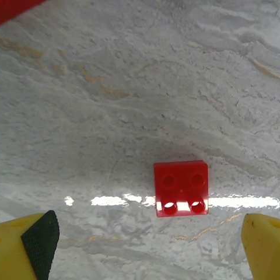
the red two-by-two brick at (181,188), width
A rough figure will do. Don't use digits.
Answer: three centimetres
What is the distance between the camera and the red two-by-two brick at (181,188)? A rough figure will do. Don't use digits.
Answer: thirteen centimetres
